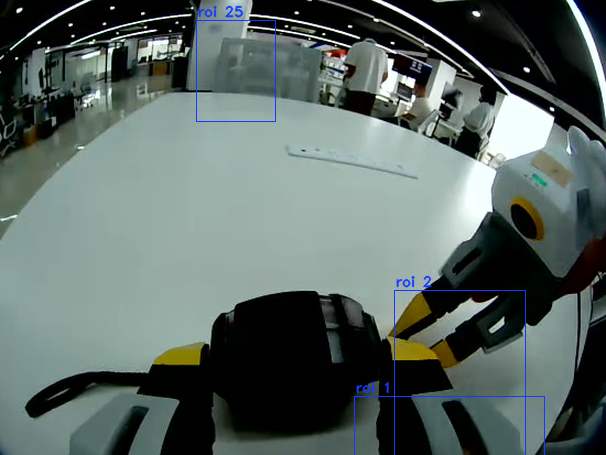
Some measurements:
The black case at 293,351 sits 7 cm from the camera.
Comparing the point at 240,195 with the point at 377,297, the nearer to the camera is the point at 377,297.
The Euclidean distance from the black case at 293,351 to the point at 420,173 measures 51 cm.
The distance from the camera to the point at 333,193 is 31 cm.
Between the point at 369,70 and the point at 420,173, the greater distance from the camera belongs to the point at 369,70.
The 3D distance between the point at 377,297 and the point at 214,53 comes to 546 cm.
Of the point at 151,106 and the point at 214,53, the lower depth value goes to the point at 151,106.
